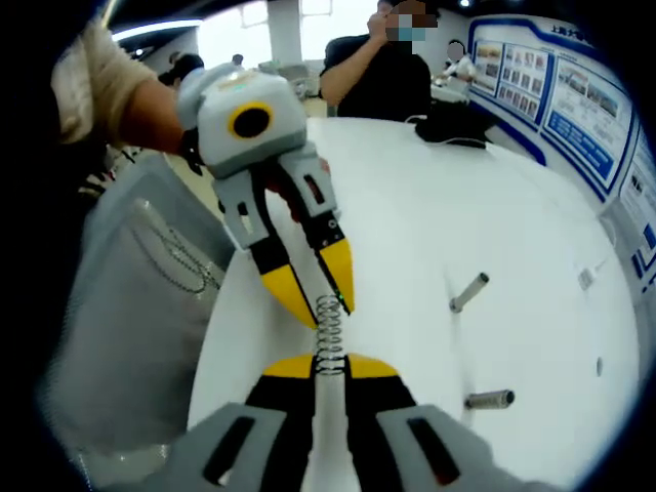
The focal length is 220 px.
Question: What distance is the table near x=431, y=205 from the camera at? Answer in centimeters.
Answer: The table near x=431, y=205 sits about 28.6 cm away.

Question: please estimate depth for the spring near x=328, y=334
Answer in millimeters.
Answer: That's 132 mm.

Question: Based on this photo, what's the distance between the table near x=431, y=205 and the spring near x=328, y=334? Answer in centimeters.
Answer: roughly 24.6 cm

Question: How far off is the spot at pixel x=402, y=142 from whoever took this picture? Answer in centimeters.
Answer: I'd say 42.1 cm.

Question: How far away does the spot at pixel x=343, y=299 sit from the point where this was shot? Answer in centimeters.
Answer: Approximately 13.6 cm.

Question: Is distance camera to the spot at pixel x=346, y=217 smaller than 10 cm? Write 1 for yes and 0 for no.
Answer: 0

